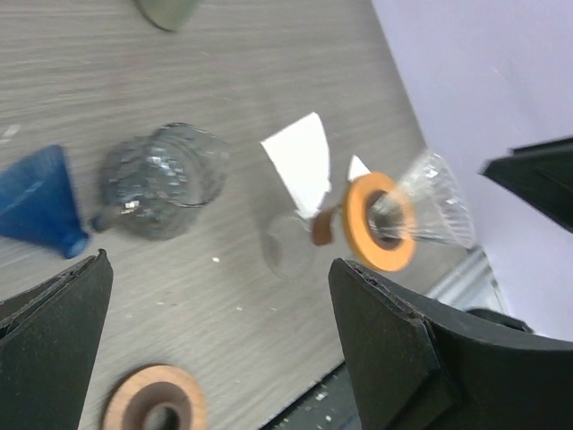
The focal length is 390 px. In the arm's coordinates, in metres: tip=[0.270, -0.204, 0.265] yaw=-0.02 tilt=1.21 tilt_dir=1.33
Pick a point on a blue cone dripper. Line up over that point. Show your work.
Blue cone dripper: pixel (22, 208)
Spot straight below the gripper: (84, 300)
Gap right in the picture: about -0.065 m
Gap up in the picture: about 0.061 m
Picture right, in the arm's axes = (cos(yaw), sin(yaw)) = (cos(-0.02), sin(-0.02)) = (1.000, -0.020)
Picture up, in the arm's axes = (-sin(yaw), cos(yaw)) = (0.020, 1.000)
Move = gap right * picture right + gap up * picture up = -0.065 * (1.000, -0.020) + 0.061 * (0.020, 1.000) = (-0.064, 0.062) m
New position = tip + move = (0.270, -0.204) + (-0.064, 0.062) = (0.206, -0.142) m
Distance to move = sqrt((-0.064)^2 + 0.062^2) = 0.089 m
Lined up before moving (within 0.02 m)? 0.089 >= 0.02, so no
